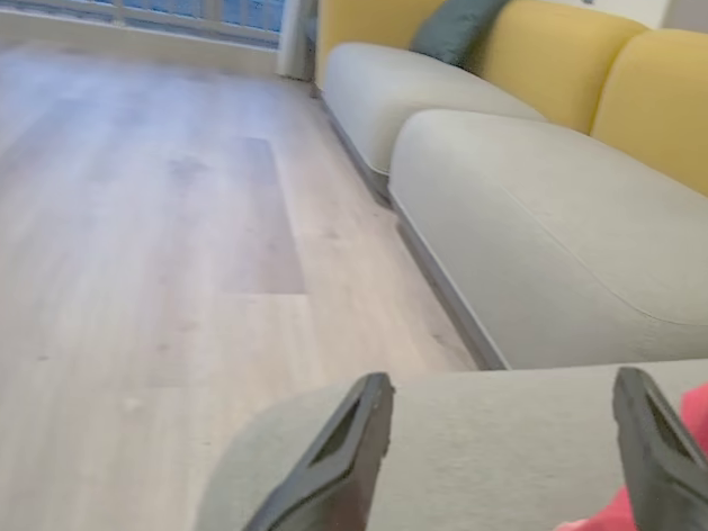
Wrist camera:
> The spot at (303, 272) is how far from the camera? [centimeters] A rough figure will do. Write numbers in words.
one hundred thirty-nine centimetres
> Depth reading at the spot at (674, 194)? [centimeters] A rough figure will do. Write numbers in words.
one hundred four centimetres
> So which is further, the spot at (409, 504) or the spot at (111, 350)?
the spot at (111, 350)
> What's the depth to the spot at (131, 71)? [centimeters] A rough figure will do. Write numbers in words.
three hundred fourteen centimetres
